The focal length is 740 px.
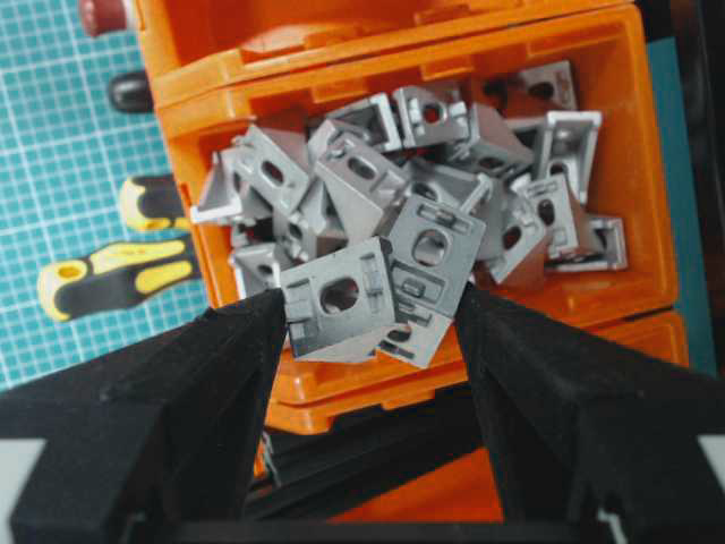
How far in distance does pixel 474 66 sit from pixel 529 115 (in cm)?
3.8

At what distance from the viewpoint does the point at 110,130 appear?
0.481 metres

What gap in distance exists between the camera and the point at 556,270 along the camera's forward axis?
28.8cm

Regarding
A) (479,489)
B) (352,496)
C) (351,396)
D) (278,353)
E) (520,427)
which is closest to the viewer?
(520,427)

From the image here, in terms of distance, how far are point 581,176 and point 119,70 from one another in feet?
1.074

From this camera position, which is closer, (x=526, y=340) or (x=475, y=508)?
(x=526, y=340)

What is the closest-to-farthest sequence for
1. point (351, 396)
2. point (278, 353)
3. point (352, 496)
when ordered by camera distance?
point (278, 353), point (351, 396), point (352, 496)

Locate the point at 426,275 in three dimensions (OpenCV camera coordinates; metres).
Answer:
(0.013, -0.001, 0.141)

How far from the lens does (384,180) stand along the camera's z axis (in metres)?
0.248

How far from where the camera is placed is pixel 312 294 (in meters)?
0.149

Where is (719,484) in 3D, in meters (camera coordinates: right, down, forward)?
(0.038, 0.021, 0.077)

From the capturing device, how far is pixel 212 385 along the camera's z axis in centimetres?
10.3

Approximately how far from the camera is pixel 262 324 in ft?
0.431

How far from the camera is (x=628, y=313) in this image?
25.8 cm

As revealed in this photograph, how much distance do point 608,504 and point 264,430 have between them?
0.642 ft

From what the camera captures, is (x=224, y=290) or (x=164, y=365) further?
(x=224, y=290)

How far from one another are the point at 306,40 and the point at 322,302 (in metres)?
0.114

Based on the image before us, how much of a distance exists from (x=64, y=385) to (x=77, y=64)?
43.2cm

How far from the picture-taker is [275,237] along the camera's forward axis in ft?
0.884

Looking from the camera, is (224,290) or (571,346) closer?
(571,346)

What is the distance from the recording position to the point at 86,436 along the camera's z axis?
0.263 feet

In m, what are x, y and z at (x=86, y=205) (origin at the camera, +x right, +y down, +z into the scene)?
(-0.179, -0.051, 0.485)

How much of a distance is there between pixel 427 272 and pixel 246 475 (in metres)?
0.049
